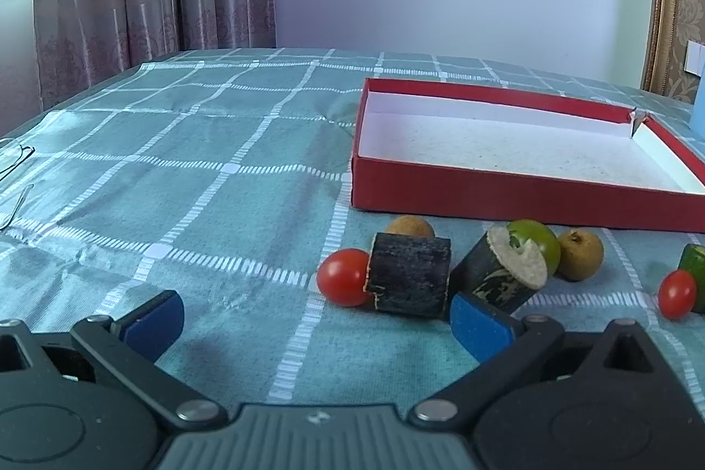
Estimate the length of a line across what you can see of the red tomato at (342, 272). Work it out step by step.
Actual span: about 2.5 cm
Edge pixels: (342, 249), (344, 306)
Span in the image = sqrt((344 - 342)^2 + (306 - 249)^2) = 57 px
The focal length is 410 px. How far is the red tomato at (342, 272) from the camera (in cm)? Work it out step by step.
Depth = focal length * actual span / span in the image = 410 * 2.5 / 57 = 18.0 cm
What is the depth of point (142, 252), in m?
0.205
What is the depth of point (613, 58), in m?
0.907
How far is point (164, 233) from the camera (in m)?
0.221
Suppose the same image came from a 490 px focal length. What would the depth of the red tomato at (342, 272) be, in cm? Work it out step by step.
Depth = focal length * actual span / span in the image = 490 * 2.5 / 57 = 21.5 cm
